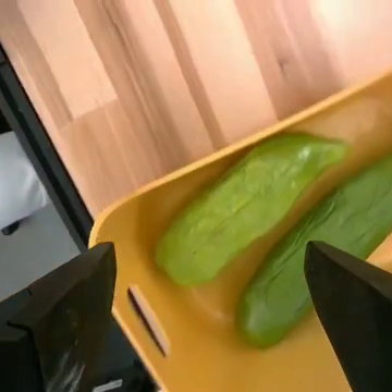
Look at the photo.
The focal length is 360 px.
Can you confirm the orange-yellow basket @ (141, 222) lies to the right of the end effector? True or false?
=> False.
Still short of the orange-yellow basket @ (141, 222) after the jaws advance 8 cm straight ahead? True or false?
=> True.
